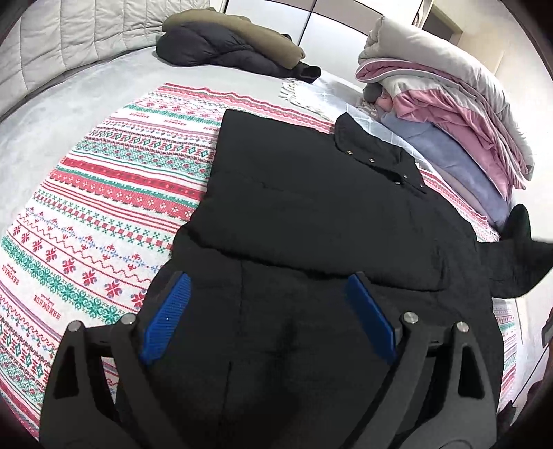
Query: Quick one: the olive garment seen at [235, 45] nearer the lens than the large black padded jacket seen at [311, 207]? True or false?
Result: false
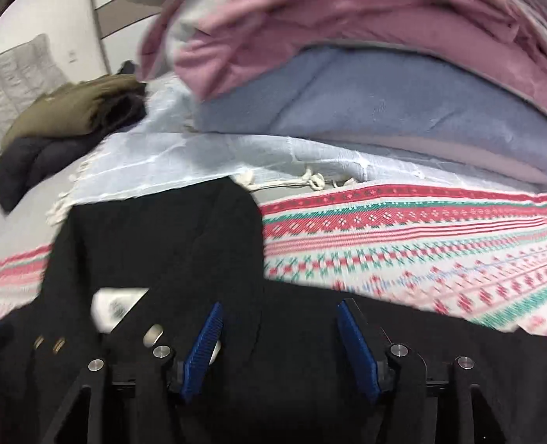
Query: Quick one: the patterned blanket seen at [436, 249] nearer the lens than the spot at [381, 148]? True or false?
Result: true
